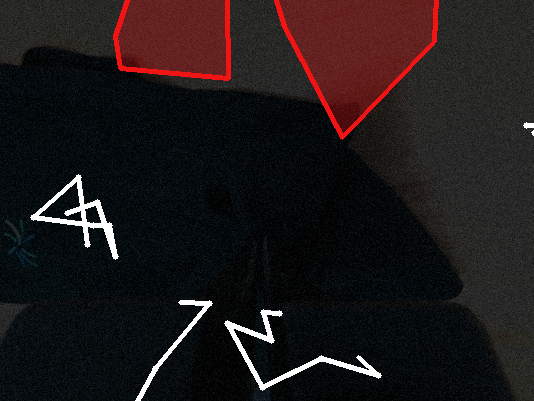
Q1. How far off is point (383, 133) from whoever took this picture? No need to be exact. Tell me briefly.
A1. 167 mm from the camera.

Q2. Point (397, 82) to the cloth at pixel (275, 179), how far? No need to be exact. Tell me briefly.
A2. About 75 mm apart.

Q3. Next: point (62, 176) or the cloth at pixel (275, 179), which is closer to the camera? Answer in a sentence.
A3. The cloth at pixel (275, 179) is nearer the lens.

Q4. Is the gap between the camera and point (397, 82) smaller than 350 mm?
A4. yes

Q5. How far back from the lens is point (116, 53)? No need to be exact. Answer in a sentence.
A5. I'd estimate 209 mm.

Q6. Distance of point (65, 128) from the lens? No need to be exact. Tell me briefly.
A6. Around 221 mm.

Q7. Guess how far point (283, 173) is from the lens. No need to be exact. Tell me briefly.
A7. 157 mm, roughly.

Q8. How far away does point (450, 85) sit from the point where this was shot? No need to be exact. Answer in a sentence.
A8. The camera is 148 mm from point (450, 85).

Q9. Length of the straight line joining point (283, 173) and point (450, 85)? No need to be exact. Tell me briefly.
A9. About 87 mm apart.

